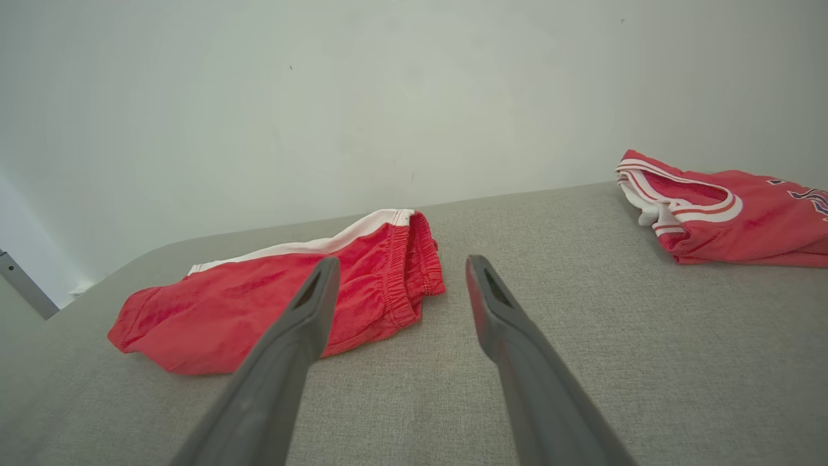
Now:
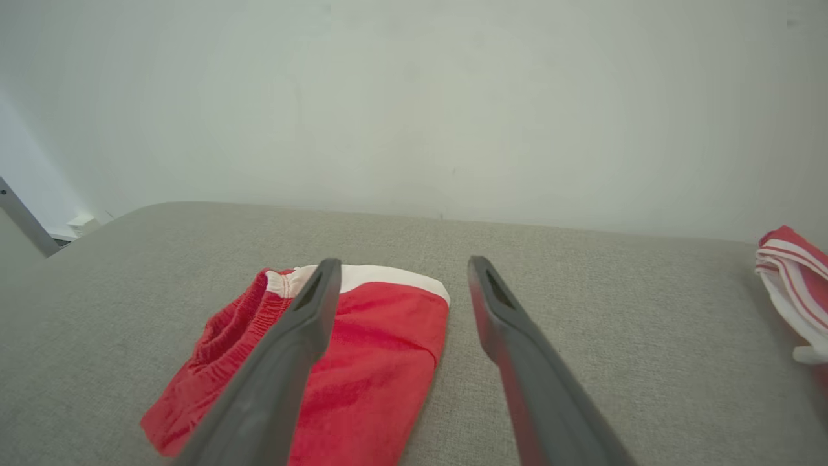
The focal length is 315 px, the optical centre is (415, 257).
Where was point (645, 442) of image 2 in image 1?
[538, 282]
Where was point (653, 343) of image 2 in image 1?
[547, 237]
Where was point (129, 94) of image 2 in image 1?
[126, 156]
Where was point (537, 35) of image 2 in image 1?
[449, 61]
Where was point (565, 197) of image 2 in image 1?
[500, 179]
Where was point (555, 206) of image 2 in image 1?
[494, 188]
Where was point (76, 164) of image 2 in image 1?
[74, 227]
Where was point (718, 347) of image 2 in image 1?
[591, 230]
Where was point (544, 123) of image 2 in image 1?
[470, 124]
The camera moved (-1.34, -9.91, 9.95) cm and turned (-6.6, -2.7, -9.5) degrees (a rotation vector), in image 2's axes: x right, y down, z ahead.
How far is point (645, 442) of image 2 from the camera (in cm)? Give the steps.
Same point in image 1: (538, 282)
Lens distortion: small
With the camera's turn undone = (538, 282) rotated by (6.6, 2.7, 9.5) degrees = (552, 267)
Disparity in y = 267 − 442 = -175 px
Pixels from centre = 267 − 257 = 10 px
Depth = (focal length × move down − pixels from centre × move ahead) / disparity = (315 × (-9.91) − 10 × 9.95) / (-175) = (-3121.65 − 99.5) / (-175) = -3221.15 / (-175) = 18.4 cm
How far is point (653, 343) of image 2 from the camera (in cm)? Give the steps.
Same point in image 1: (547, 237)
Lens distortion: small
With the camera's turn undone = (547, 237) rotated by (6.6, 2.7, 9.5) degrees = (571, 224)
Disparity in y = 224 − 343 = -119 px
Pixels from centre = 224 − 257 = -33 px
Depth = (focal length × move down − pixels from centre × move ahead) / disparity = (315 × (-9.91) − (-33) × 9.95) / (-119) = (-3121.65 − (-328.35)) / (-119) = -2793.3 / (-119) = 23.5 cm
